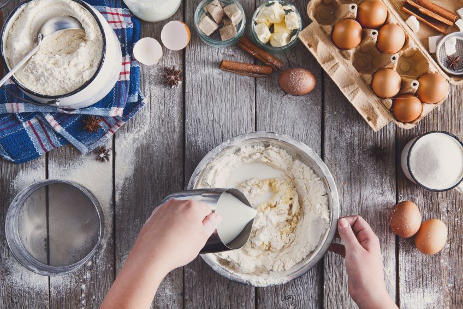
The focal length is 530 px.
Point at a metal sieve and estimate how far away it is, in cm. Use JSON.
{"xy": [54, 226], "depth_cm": 81.3}
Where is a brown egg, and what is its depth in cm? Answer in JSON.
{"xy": [297, 81], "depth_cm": 78.2}
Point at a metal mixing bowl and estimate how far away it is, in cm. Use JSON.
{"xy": [297, 155], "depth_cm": 79.3}
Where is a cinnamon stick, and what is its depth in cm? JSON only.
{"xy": [245, 69], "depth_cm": 80.9}
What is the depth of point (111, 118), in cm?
81.2
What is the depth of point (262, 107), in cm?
82.0
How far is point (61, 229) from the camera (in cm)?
81.2
